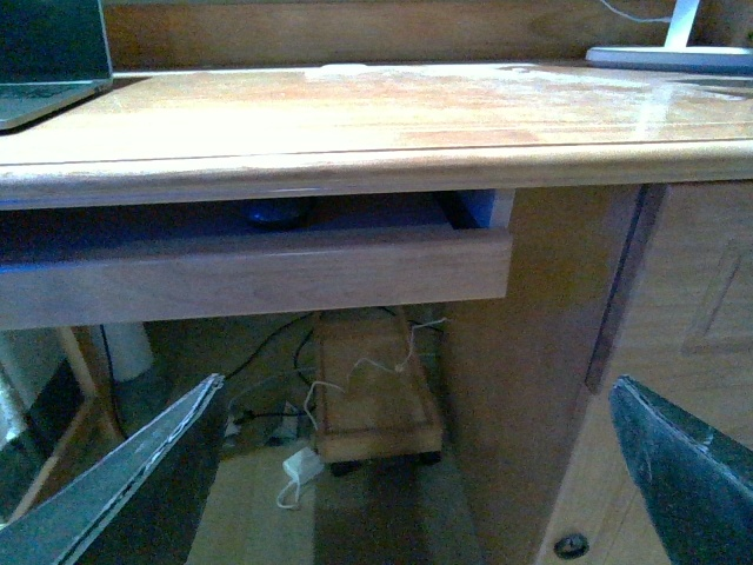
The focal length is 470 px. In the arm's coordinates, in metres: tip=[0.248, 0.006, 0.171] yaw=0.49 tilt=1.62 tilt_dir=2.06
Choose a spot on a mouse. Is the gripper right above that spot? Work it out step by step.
Mouse: at (279, 212)
Where the gripper would land: (413, 402)
Error right in the image ~ -0.072 m
Error up in the image ~ 0.215 m
Image right, in the arm's axes = (cos(yaw), sin(yaw)) = (cos(0.49), sin(0.49)) = (0.882, 0.471)
Image up, in the arm's axes = (-sin(yaw), cos(yaw)) = (-0.471, 0.882)
Move = error right * image right + error up * image up = -0.072 * (0.882, 0.471) + 0.215 * (-0.471, 0.882) = (-0.165, 0.156) m
Goal = tip + move = (0.248, 0.006) + (-0.165, 0.156) = (0.083, 0.162) m
Distance to move = sqrt((-0.165)**2 + 0.156**2) = 0.227 m
Lined up (within 0.02 m)? 0.227 >= 0.02, so no
